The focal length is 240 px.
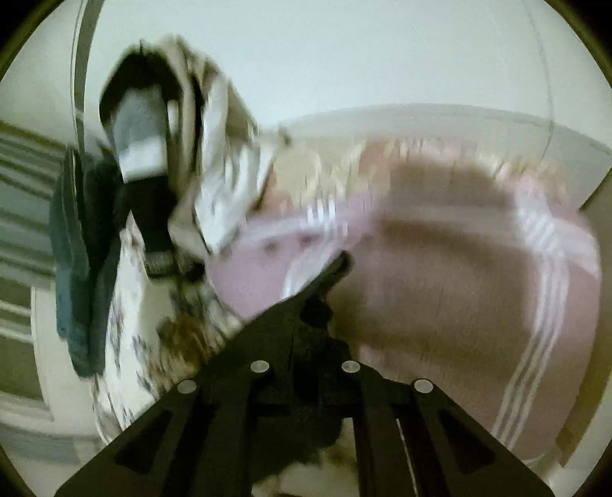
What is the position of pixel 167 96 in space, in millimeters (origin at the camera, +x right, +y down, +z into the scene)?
(-123, -136, 149)

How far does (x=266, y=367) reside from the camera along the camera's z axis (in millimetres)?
79

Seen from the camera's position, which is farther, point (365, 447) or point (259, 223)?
point (259, 223)

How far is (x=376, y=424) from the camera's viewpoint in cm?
5.4

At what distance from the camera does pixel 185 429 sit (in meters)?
0.05

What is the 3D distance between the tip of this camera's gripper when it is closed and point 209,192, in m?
0.15

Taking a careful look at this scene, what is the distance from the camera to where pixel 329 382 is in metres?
0.08

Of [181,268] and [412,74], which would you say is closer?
[412,74]

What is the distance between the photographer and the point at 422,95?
0.468ft

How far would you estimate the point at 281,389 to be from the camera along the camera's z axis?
7.3cm

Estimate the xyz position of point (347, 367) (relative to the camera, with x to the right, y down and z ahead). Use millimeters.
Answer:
(13, 41, 81)

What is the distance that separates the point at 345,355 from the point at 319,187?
0.15 meters

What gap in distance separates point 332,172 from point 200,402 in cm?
19.6

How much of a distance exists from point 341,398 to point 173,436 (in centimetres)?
5.4

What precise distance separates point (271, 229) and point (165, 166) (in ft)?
0.37

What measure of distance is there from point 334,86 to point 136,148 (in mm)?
180

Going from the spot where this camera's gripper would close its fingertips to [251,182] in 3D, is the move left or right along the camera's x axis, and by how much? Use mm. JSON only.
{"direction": "left", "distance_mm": 59}

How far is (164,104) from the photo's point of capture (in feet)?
0.49

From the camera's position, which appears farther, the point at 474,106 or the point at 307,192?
the point at 307,192

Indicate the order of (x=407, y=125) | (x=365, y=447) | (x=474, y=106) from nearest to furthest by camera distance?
(x=365, y=447) → (x=474, y=106) → (x=407, y=125)

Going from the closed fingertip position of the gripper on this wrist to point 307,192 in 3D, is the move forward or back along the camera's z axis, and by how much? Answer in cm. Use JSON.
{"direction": "forward", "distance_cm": 8.4}

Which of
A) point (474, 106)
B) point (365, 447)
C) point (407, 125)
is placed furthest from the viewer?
point (407, 125)

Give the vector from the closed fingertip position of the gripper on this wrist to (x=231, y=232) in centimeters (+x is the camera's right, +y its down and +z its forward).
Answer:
(-7.3, -5.7, 8.5)

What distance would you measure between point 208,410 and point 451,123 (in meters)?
0.23

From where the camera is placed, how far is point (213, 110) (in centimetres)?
17.7

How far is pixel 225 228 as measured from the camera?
8.35 inches

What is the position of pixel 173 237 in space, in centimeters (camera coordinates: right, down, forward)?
(-12.6, -1.6, 19.8)
